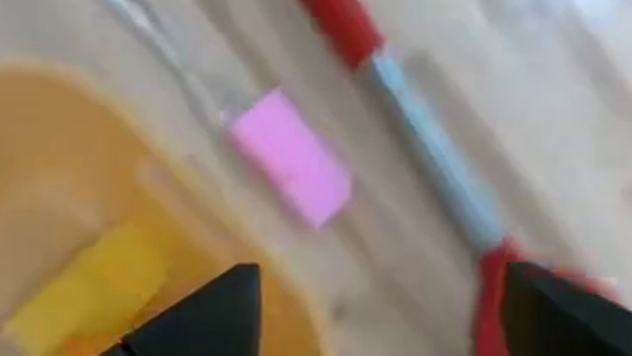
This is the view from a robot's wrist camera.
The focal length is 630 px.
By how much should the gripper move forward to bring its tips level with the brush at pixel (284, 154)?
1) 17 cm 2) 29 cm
1) 17 cm
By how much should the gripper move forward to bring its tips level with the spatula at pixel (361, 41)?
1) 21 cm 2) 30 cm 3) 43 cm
1) 21 cm
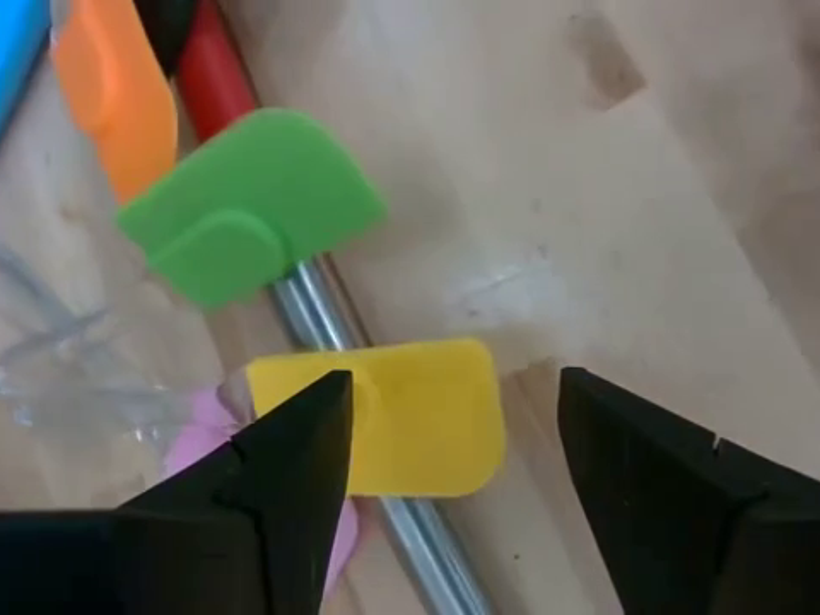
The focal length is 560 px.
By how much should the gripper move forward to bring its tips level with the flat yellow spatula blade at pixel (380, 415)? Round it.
1 cm.
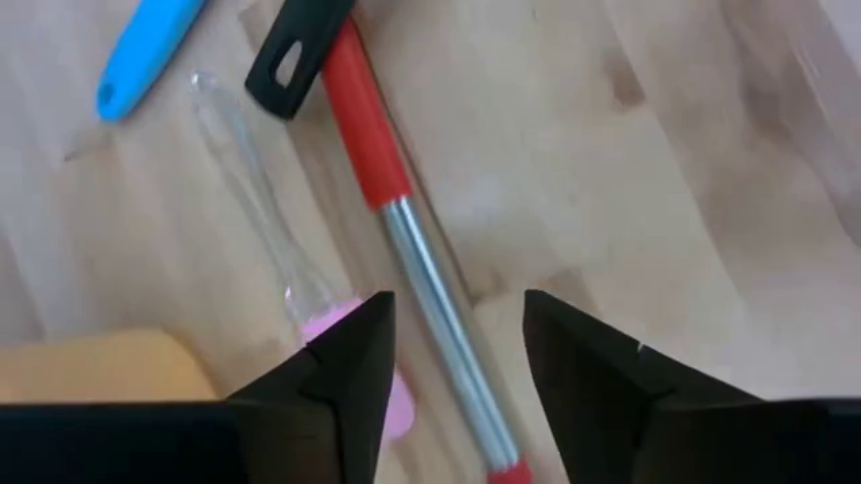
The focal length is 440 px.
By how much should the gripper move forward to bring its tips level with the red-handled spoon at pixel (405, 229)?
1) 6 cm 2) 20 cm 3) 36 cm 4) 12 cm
1) 6 cm
